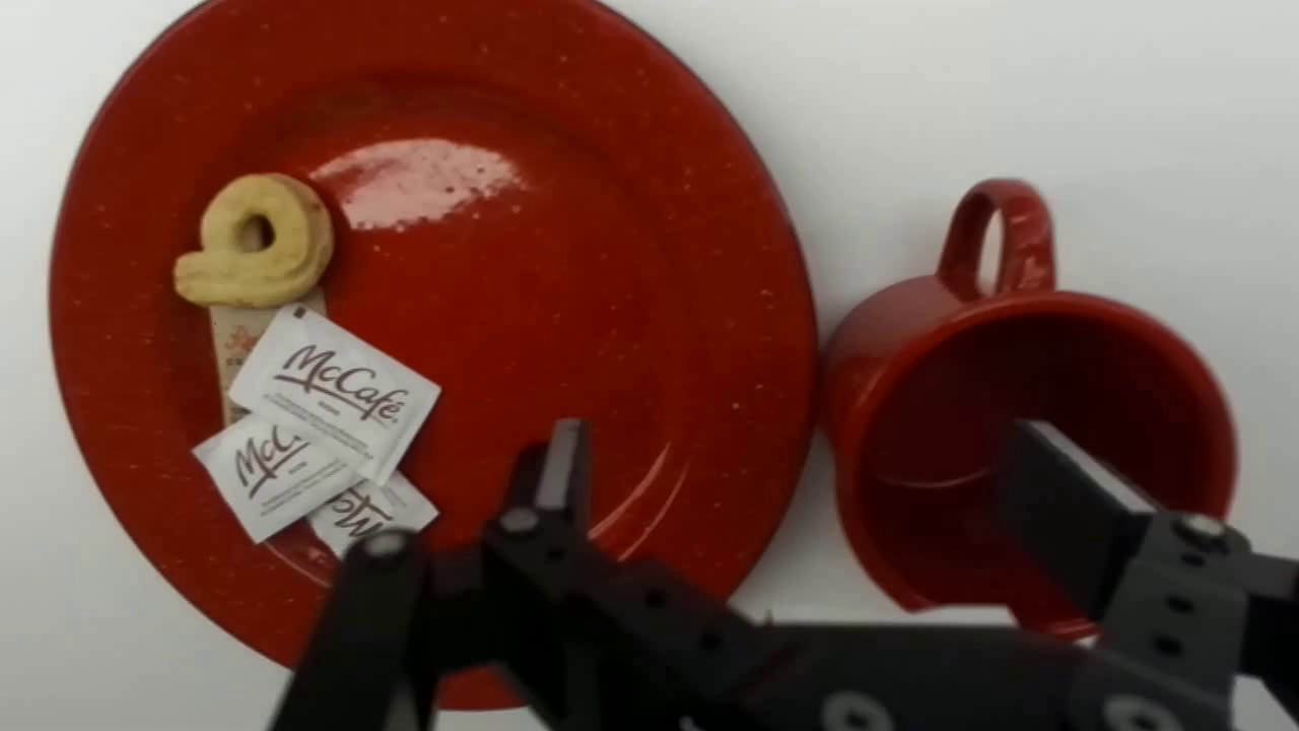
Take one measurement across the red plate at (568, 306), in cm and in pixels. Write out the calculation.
Actual size ≈ 26.1 cm
Opposite edges: (55, 362), (798, 246)
Size in pixels = √((798 - 55)² + (362 - 246)²) = 752 px
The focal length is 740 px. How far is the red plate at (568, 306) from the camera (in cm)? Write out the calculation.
Depth = focal length · actual size / size in pixels = 740 · 26.1 / 752 = 25.7 cm
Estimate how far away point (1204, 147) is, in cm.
24.0
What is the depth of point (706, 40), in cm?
24.3
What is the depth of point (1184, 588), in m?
0.10
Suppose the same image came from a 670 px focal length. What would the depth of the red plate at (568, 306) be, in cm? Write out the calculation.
Depth = focal length · actual size / size in pixels = 670 · 26.1 / 752 = 23.3 cm
